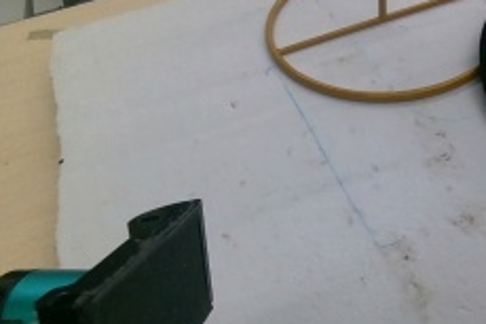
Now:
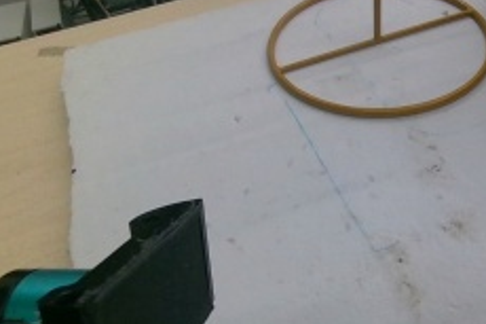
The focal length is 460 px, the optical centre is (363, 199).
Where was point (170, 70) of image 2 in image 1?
[163, 53]
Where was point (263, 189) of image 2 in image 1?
[260, 180]
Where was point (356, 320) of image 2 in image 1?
[358, 323]
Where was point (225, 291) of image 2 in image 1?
[222, 291]
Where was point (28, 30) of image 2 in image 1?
[30, 13]
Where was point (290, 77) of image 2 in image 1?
[290, 59]
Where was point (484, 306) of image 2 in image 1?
out of view
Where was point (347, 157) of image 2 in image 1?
[350, 145]
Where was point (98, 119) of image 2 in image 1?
[87, 106]
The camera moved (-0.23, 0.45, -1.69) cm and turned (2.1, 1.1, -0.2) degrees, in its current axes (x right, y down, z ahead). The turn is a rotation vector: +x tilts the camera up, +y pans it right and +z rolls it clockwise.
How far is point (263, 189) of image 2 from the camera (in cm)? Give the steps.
Same point in image 1: (260, 180)
Lens distortion: small
Without the rotation = (260, 180) rotated by (-2.1, -1.1, 0.2) degrees = (251, 196)
Parallax in x = 251 − 263 = -12 px
Pixels from centre = 251 − 363 = -112 px
Depth = (focal length × move right − pixels from centre × move ahead) ÷ parallax = (460 × (-0.23) − (-112) × (-1.69)) ÷ (-12) = (-105.8 − 189.28) ÷ (-12) = -295.08 ÷ (-12) = 24.6 cm
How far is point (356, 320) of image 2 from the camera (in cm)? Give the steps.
Same point in image 1: (358, 323)
Lens distortion: small
Without the rotation = (358, 323) rotated by (-2.1, -1.1, 0.2) degrees = (349, 341)
Parallax in y = 341 − 320 = 21 px
Pixels from centre = 341 − 199 = 142 px
Depth = (focal length × move down − pixels from centre × move ahead) ÷ parallax = (460 × 0.45 − 142 × (-1.69)) ÷ 21 = (207 − (-239.98)) ÷ 21 = 446.98 ÷ 21 = 21.3 cm
